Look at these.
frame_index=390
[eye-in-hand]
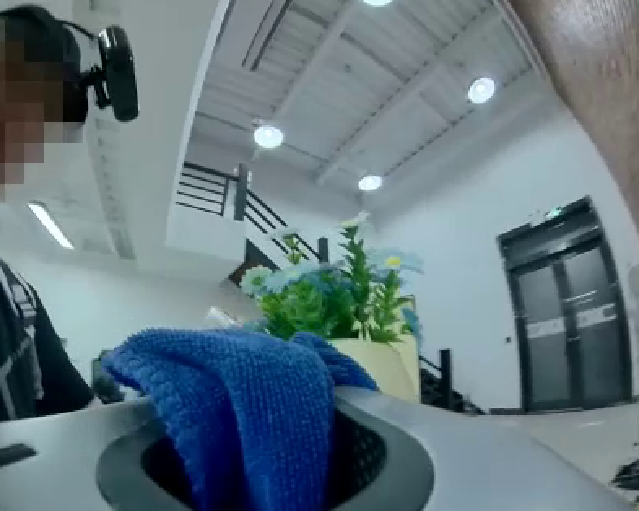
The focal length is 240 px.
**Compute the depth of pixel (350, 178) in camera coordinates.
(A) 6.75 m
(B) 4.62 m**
A

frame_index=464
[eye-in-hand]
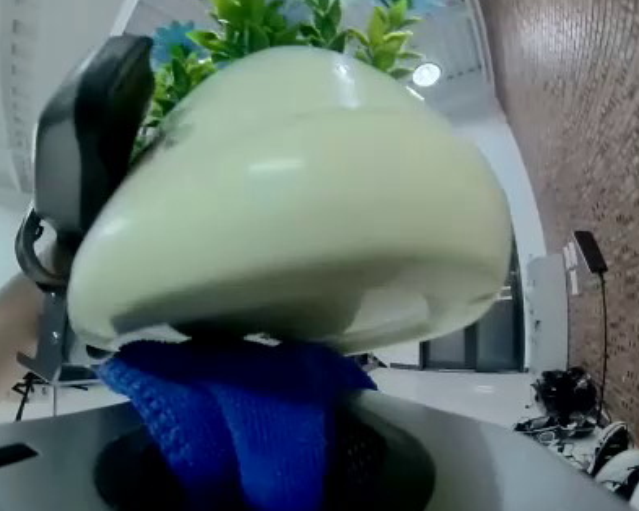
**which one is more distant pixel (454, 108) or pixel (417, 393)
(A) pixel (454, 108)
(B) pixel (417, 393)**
A

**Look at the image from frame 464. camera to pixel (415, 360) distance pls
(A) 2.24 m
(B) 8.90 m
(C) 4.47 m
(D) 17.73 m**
C

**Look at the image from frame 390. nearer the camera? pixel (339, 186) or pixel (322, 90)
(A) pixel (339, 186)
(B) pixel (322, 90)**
B

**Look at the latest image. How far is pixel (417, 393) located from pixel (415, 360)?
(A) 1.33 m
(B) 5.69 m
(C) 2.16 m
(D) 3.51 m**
A

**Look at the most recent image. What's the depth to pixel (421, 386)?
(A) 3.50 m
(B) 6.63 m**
A

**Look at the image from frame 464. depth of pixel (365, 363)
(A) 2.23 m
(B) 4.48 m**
B

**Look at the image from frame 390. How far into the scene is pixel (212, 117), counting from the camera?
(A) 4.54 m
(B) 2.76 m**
A

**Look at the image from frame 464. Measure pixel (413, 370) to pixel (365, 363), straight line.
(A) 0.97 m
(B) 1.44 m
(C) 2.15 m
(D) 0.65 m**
A

